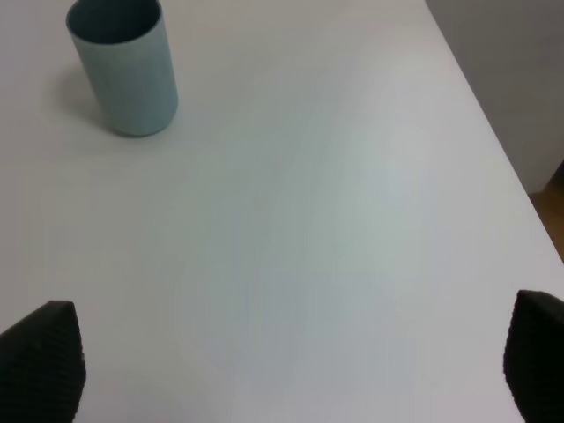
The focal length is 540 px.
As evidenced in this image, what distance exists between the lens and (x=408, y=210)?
0.440 meters

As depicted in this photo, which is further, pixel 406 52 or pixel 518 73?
pixel 518 73

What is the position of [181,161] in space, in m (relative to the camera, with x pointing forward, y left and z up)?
(0.460, 0.088, 0.043)

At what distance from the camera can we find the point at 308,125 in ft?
1.626

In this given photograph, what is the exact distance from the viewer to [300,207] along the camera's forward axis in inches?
17.15

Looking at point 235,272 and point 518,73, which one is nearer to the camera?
point 235,272

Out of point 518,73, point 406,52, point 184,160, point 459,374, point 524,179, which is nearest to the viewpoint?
point 459,374

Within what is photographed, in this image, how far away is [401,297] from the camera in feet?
1.276

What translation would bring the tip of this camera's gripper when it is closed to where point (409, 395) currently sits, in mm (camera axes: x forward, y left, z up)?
(225, -77, -87)

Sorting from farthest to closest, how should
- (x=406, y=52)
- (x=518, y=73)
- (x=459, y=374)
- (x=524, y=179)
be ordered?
(x=524, y=179)
(x=518, y=73)
(x=406, y=52)
(x=459, y=374)

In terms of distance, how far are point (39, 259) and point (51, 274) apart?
0.056ft

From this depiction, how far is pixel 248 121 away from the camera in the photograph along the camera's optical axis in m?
0.495

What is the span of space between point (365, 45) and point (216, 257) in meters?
0.306

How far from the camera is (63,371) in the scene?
0.110 meters

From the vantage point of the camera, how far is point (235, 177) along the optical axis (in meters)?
0.452

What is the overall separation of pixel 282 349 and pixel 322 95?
10.42 inches

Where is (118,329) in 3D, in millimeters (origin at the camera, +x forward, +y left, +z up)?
(362, 111, -78)

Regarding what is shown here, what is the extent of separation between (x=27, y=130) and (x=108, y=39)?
0.360 ft

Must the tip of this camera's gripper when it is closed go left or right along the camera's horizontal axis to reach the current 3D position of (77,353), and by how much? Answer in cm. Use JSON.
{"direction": "left", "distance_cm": 4.7}

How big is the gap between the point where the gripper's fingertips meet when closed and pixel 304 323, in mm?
256

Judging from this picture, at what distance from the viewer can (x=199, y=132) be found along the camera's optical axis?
483 mm

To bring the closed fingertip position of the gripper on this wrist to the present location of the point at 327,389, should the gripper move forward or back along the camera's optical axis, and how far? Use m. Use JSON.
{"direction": "forward", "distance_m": 0.224}

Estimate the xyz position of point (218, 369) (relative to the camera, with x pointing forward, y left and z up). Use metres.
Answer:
(0.348, 0.043, -0.102)

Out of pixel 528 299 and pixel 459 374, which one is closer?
pixel 528 299

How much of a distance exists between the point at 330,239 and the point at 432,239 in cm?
8.0

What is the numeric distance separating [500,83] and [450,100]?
20.07 inches

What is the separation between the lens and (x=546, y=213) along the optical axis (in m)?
1.388
